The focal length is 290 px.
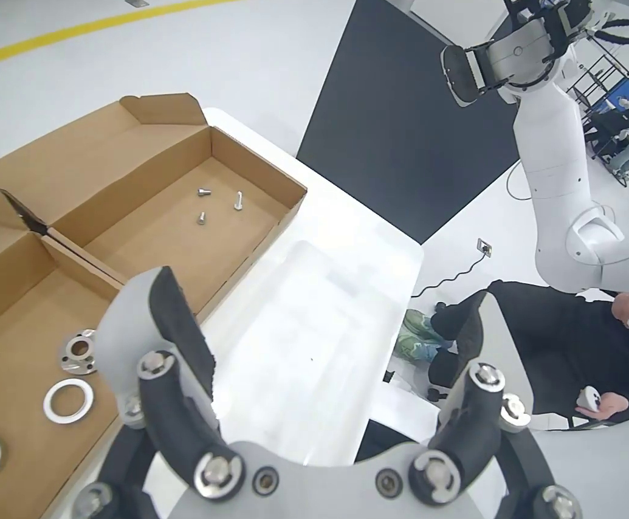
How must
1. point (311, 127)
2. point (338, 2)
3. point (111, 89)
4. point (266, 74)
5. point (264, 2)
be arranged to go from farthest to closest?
point (338, 2) > point (264, 2) > point (266, 74) > point (111, 89) > point (311, 127)

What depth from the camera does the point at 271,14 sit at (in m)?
2.68

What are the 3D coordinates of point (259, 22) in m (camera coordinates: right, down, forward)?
(-0.465, -2.011, 2.519)

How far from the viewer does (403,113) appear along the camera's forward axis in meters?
1.06

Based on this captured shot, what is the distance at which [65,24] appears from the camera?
168.3cm

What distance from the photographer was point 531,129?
40.6cm

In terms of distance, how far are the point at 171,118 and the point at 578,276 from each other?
0.78m

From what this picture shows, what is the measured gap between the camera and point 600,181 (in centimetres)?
371.2

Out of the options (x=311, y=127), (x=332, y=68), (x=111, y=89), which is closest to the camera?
(x=332, y=68)

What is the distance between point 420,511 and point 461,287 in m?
1.88

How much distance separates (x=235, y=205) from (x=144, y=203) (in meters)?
0.15

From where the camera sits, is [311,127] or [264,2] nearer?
[311,127]

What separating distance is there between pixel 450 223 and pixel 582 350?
1300 millimetres

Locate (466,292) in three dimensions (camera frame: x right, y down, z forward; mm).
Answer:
(922, 195, 1707)

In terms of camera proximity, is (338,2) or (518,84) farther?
(338,2)

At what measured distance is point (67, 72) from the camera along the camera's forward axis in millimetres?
1511

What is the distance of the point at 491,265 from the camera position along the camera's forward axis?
194.5 cm

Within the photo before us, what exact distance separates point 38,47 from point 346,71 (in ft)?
5.66

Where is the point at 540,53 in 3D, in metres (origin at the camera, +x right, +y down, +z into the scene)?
(0.230, -0.212, 0.281)

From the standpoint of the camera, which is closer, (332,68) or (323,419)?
(323,419)

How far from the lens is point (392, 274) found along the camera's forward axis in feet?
1.98

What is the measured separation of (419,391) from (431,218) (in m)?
0.76

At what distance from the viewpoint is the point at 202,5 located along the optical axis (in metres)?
2.32
